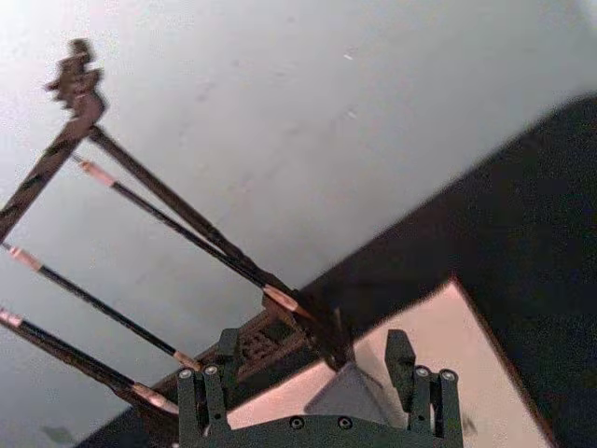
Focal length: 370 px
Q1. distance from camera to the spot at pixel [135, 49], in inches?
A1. 15.3 in or so.

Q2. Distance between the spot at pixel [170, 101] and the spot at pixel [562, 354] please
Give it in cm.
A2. Estimated: 43.6 cm.

